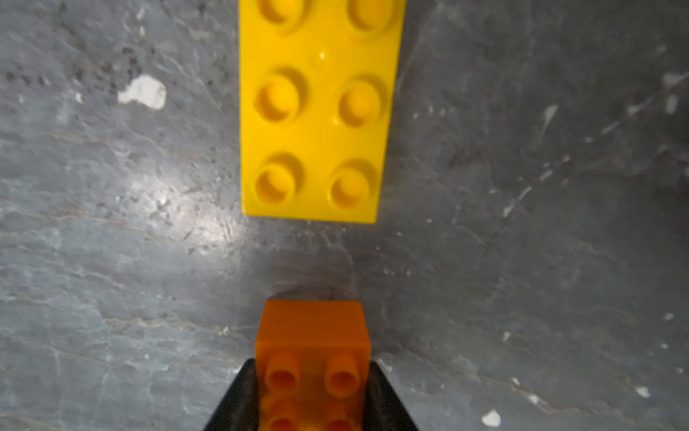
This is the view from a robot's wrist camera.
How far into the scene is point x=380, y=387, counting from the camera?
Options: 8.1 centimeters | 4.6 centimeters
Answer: 8.1 centimeters
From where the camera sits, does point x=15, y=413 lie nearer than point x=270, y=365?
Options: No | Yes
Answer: No
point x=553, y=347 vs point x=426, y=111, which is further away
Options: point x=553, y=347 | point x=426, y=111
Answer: point x=553, y=347
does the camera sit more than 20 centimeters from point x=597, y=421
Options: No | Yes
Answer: No
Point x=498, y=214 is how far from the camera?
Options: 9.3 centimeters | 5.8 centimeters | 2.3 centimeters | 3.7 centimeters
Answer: 9.3 centimeters
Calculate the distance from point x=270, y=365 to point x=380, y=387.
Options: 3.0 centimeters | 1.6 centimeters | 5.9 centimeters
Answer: 3.0 centimeters
